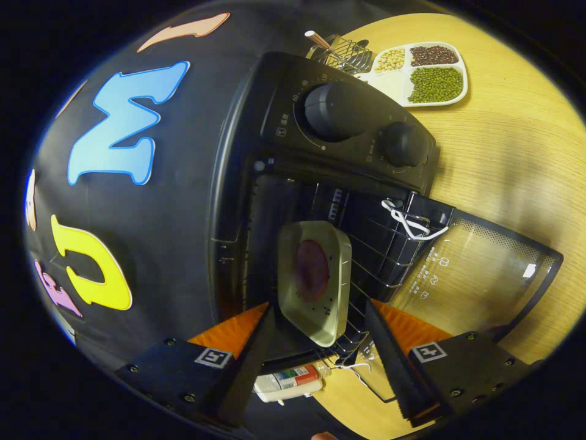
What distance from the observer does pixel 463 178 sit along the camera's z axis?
0.413 ft

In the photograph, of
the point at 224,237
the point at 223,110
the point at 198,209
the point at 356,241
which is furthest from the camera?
the point at 198,209

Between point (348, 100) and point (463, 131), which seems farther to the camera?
point (463, 131)

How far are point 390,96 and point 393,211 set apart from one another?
0.19 m

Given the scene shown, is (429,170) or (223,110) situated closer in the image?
(429,170)

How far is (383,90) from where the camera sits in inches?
7.49

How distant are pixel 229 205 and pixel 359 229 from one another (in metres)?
0.13

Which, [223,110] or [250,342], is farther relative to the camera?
[223,110]

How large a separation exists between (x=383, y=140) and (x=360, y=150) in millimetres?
22

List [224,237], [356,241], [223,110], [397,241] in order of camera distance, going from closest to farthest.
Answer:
[224,237] → [397,241] → [356,241] → [223,110]

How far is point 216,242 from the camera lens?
99 mm

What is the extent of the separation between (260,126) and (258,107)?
0.44 inches

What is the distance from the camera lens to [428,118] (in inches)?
5.98

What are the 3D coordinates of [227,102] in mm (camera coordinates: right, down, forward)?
(-161, -307, 359)

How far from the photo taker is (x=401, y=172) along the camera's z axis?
0.13 meters

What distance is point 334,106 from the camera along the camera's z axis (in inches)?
2.99

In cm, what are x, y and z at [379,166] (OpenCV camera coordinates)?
(5.7, -4.1, 11.6)

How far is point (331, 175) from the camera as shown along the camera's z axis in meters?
0.11

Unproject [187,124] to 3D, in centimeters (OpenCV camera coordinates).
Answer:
(-24.9, -24.7, 34.9)

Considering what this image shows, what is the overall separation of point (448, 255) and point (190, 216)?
50.2 centimetres

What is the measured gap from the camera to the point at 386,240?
15.1 cm

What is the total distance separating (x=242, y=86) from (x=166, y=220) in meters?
0.47

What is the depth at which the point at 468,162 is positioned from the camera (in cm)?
11.9
